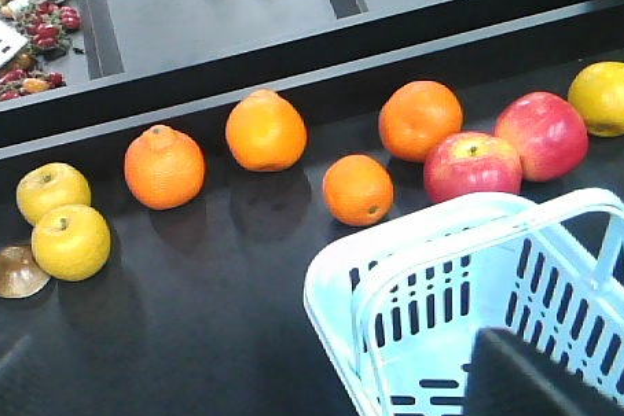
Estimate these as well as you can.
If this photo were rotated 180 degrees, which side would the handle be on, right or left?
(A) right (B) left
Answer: (B)
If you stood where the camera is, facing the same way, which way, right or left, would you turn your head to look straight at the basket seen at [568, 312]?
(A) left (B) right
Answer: (B)
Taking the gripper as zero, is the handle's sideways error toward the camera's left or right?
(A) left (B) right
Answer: (B)
